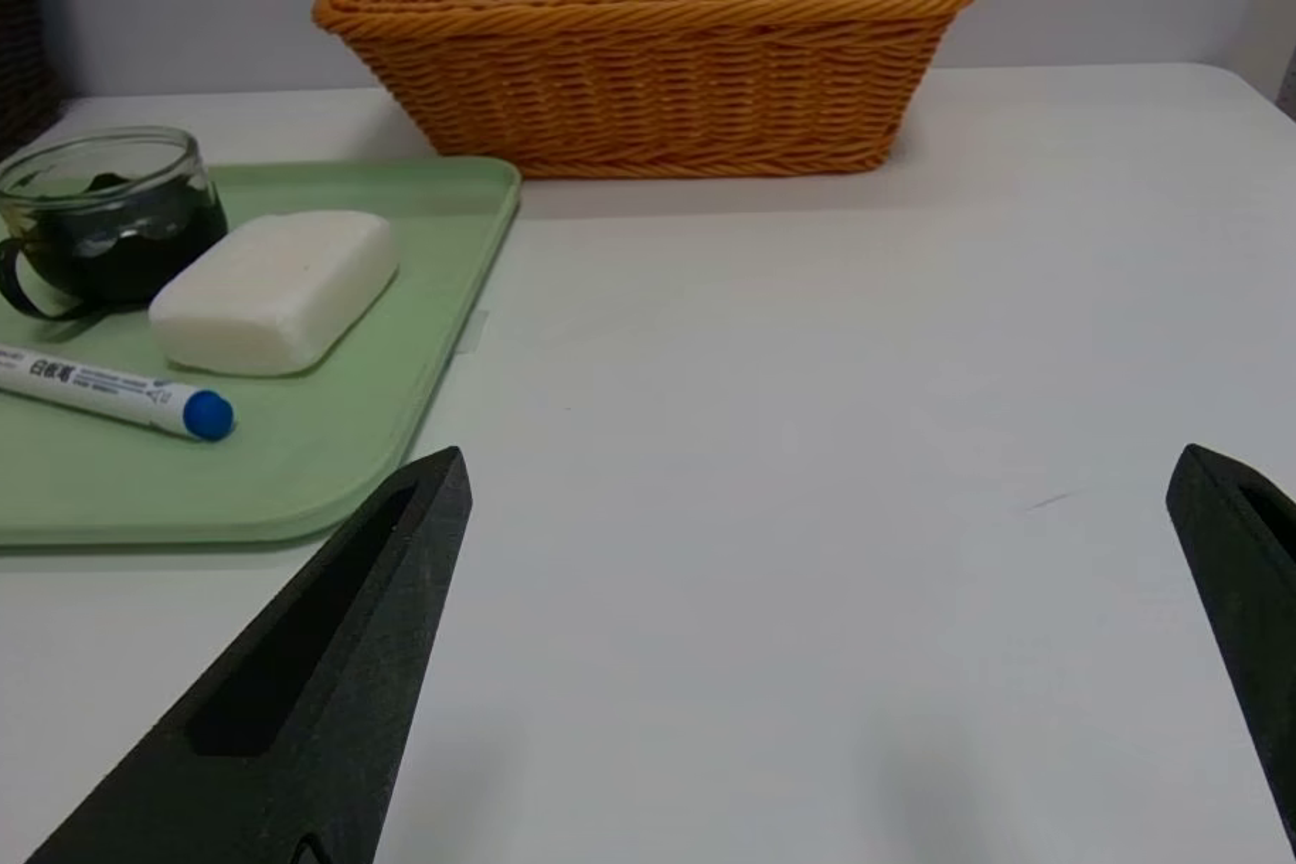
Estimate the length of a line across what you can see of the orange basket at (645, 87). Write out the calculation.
Actual span ≈ 24.4 cm
Edge pixels: (387, 89), (915, 89)
Span in pixels = 915 − 387 = 528 px
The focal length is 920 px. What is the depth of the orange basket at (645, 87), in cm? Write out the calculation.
Distance from the camera = focal length × actual span ÷ span in pixels = 920 × 24.4 ÷ 528 = 42.5 cm
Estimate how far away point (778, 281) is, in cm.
37.8
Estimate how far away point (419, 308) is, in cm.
36.8
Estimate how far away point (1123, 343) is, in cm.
33.5
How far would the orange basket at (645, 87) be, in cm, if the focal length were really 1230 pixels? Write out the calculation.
Distance from the camera = focal length × actual span ÷ span in pixels = 1230 × 24.4 ÷ 528 = 56.8 cm
